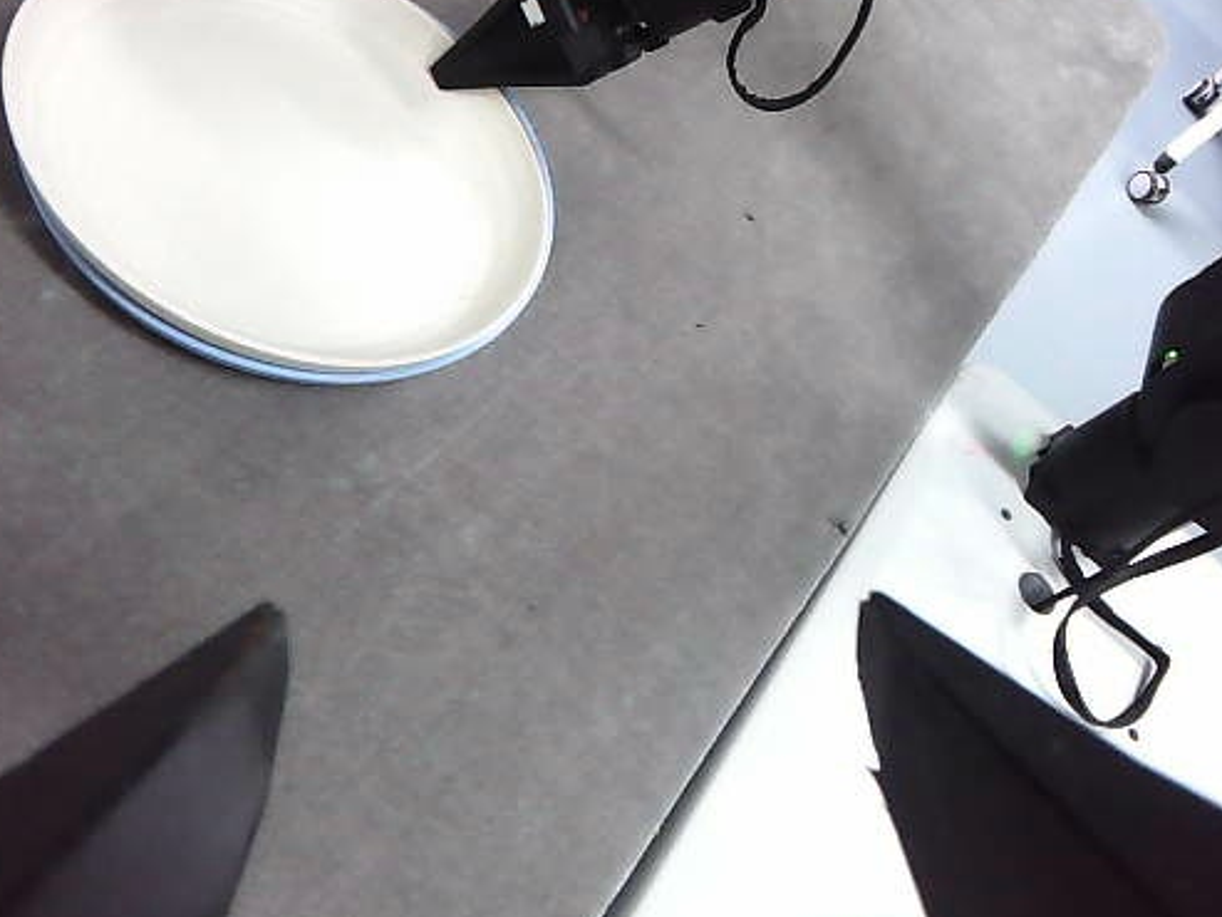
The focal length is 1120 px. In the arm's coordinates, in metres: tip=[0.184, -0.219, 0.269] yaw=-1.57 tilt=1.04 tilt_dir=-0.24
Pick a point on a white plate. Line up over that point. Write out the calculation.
White plate: at (241, 142)
Spot straight below the gripper: below the image
Gap right in the image: about -0.053 m
Gap up in the image: about 0.281 m
Image right, in the arm's axes = (cos(yaw), sin(yaw)) = (cos(-1.57), sin(-1.57)) = (0.001, -1.000)
Image up, in the arm's axes = (-sin(yaw), cos(yaw)) = (1.000, 0.001)
Move = gap right * image right + gap up * image up = -0.053 * (0.001, -1.000) + 0.281 * (1.000, 0.001) = (0.281, 0.053) m
New position = tip + move = (0.184, -0.219) + (0.281, 0.053) = (0.465, -0.166) m
Length of the move = sqrt(0.281^2 + 0.053^2) = 0.286 m
Lined up before moving (within 0.02 m)? 0.286 >= 0.02, so no
